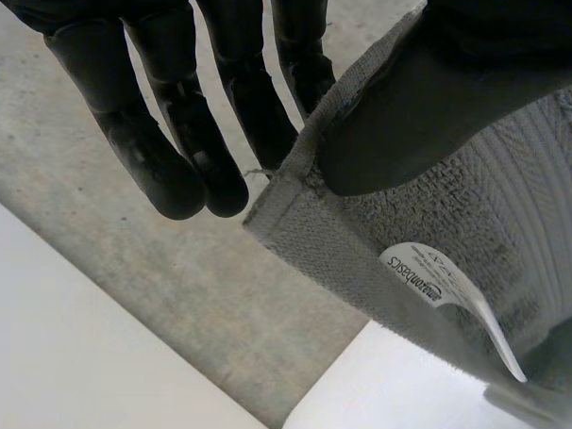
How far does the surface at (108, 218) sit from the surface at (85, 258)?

3.3 inches

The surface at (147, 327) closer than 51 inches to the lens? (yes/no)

yes

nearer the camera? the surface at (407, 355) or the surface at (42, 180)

the surface at (407, 355)

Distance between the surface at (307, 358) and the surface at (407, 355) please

9.2 inches

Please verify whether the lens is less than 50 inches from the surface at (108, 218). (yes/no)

yes

